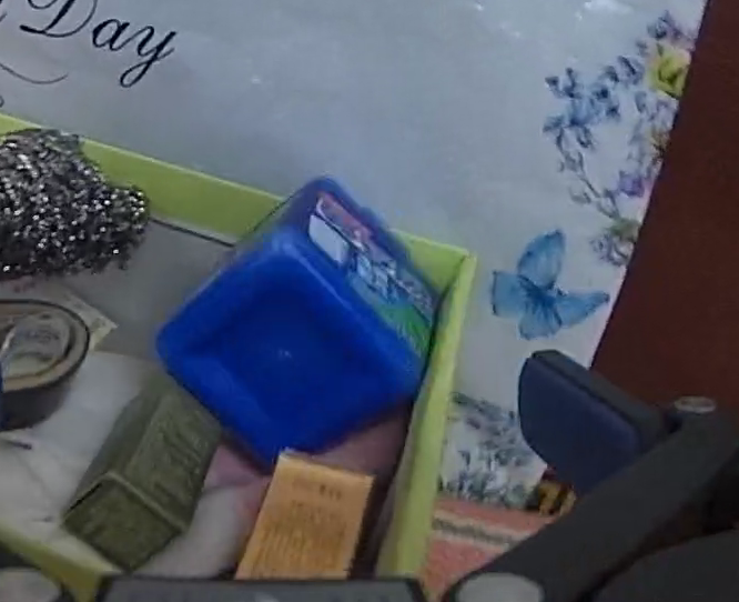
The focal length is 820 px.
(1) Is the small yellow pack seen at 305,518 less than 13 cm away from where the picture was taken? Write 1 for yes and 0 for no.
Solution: 0
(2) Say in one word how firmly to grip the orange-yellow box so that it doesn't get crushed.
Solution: Gently
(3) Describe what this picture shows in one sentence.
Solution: A lime-green-edged box holds a blue container, an olive-green block, a small orange-yellow box, a roll of tape and a shiny silver scouring pad, with dark gripper parts at the bottom of the view.
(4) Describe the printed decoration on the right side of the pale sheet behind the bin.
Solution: Flowers and a blue butterfly
